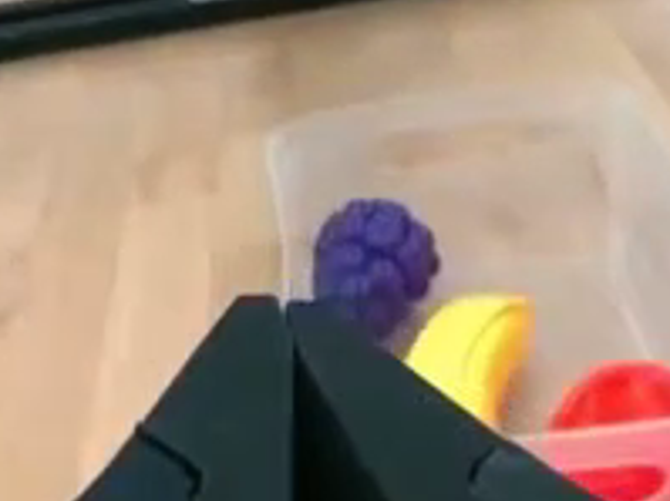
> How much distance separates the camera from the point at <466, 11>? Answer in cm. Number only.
71.3
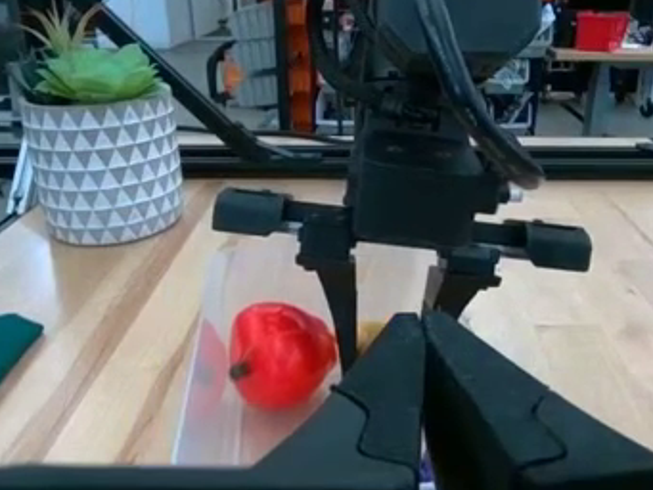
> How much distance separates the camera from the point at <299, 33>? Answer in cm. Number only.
262.7
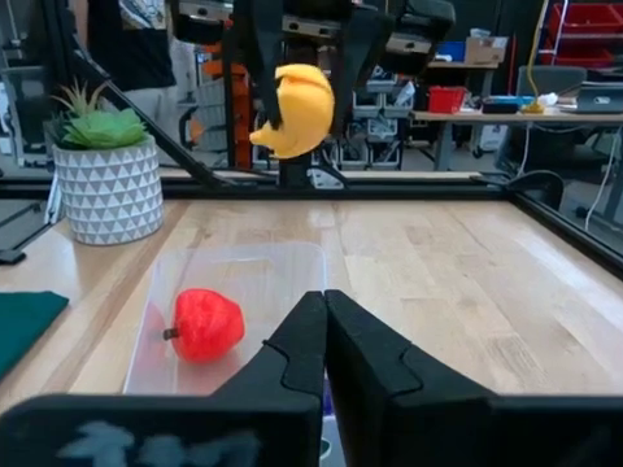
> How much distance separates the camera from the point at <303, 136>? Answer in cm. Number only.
24.9
